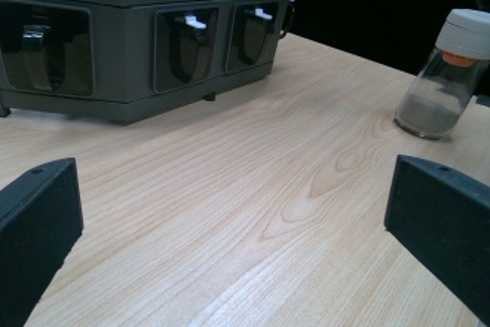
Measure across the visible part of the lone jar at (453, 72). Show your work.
Physical size ≈ 6.2 cm
Endpoints: (430, 58), (475, 86)
Size in pixels = √((475 − 430)² + (86 − 58)²) = 53 px
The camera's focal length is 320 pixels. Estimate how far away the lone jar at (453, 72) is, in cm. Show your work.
Depth = focal length × physical size / size in pixels = 320 × 6.2 / 53 = 37.4 cm
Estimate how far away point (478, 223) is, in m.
0.072
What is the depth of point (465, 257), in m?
0.075
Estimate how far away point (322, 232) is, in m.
0.277
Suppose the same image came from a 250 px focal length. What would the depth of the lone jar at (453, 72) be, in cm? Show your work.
Depth = focal length × physical size / size in pixels = 250 × 6.2 / 53 = 29.2 cm
